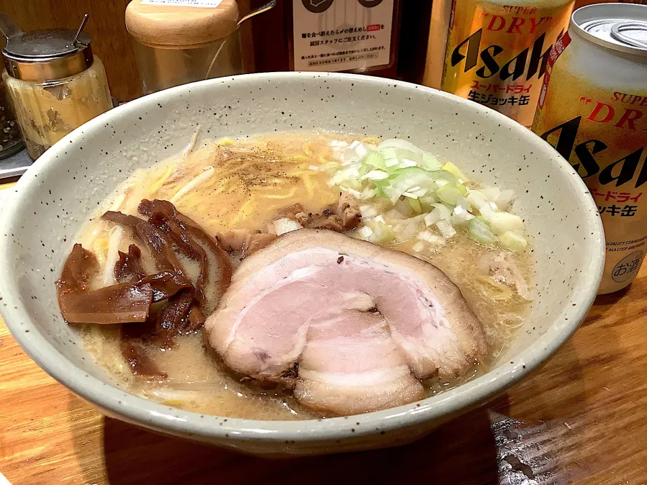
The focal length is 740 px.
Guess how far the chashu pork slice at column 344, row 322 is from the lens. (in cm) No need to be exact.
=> 23 cm.
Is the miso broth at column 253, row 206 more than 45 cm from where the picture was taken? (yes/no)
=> No.
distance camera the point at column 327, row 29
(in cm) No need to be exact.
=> 36 cm.
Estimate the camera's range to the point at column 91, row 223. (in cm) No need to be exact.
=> 28 cm.
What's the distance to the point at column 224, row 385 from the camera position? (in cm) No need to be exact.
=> 23 cm.
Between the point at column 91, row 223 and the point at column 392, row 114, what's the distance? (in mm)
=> 136 mm.
